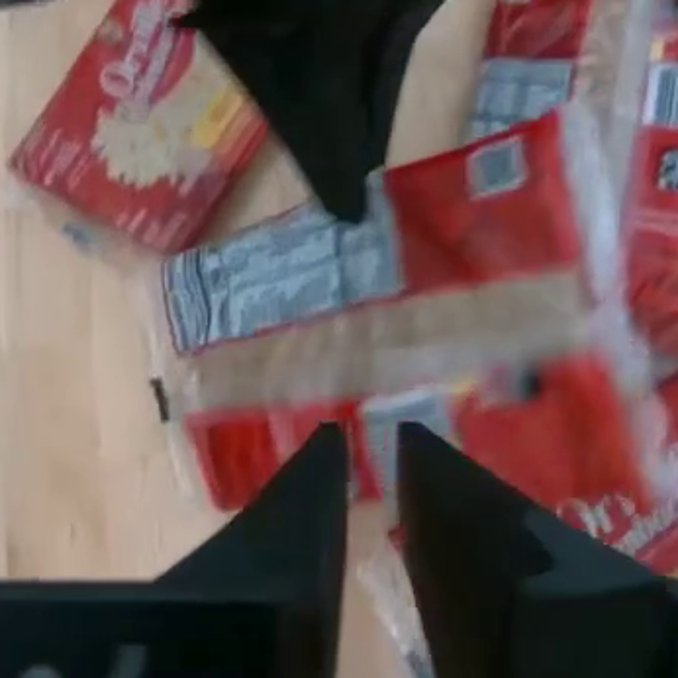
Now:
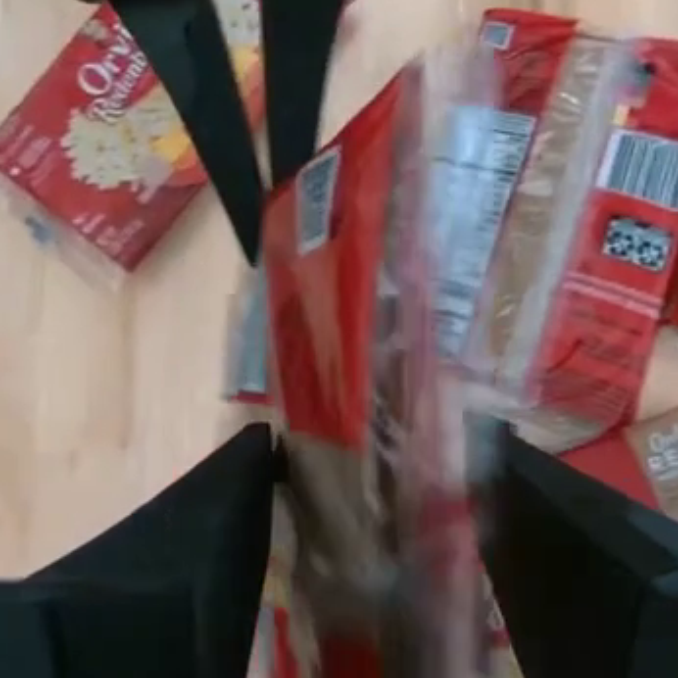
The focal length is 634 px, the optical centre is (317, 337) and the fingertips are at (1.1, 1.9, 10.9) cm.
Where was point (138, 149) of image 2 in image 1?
[171, 143]
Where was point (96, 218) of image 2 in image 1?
[138, 216]
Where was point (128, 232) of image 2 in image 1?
[172, 225]
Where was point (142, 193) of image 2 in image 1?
[181, 185]
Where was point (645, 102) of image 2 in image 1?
out of view
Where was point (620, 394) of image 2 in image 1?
out of view
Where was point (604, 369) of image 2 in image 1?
[676, 301]
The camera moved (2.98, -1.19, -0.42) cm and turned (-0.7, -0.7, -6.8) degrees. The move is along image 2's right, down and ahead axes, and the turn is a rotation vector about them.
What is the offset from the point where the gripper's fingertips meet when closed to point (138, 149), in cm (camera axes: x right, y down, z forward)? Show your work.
Match in image 1: (171, 143)
Lens distortion: small
With the camera's turn undone = (171, 143) rotated by (0.7, 0.7, 6.8) degrees = (203, 119)
Disparity in x = 203 - 138 = 65 px
Pixels from centre = 203 - 317 = -114 px
Depth = (focal length × move right - pixels from centre × move ahead) / disparity = (634 × 2.98 - (-114) × (-0.42)) / 65 = (1889.32 - 47.88) / 65 = 1841.44 / 65 = 28.3 cm
Right of the camera = (x - centre x) × depth / focal length = (138 - 317) × 28.3 / 634 = -8.0 cm
Down from the camera = (y - centre y) × depth / focal length = (149 - 337) × 28.3 / 634 = -8.4 cm
From the fingertips = (right, down, depth) - fingertips = (-8.0, -8.4, 28.3) - (1.1, 1.9, 10.9) = (-9.1, -10.3, 17.4) cm
Would closing now pinch that exact spot? no
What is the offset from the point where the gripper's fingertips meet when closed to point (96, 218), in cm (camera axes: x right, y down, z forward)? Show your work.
Match in image 1: (138, 216)
Lens distortion: small
With the camera's turn undone = (138, 216) rotated by (0.7, 0.7, 6.8) degrees = (162, 188)
Disparity in x = 162 - 96 = 66 px
Pixels from centre = 162 - 317 = -155 px
Depth = (focal length × move right - pixels from centre × move ahead) / disparity = (634 × 2.98 - (-155) × (-0.42)) / 66 = (1889.32 - 65.1) / 66 = 1824.22 / 66 = 27.6 cm
Right of the camera = (x - centre x) × depth / focal length = (96 - 317) × 27.6 / 634 = -9.6 cm
Down from the camera = (y - centre y) × depth / focal length = (218 - 337) × 27.6 / 634 = -5.2 cm
From the fingertips = (right, down, depth) - fingertips = (-9.6, -5.2, 27.6) - (1.1, 1.9, 10.9) = (-10.7, -7.1, 16.7) cm
Would closing now pinch that exact spot? no
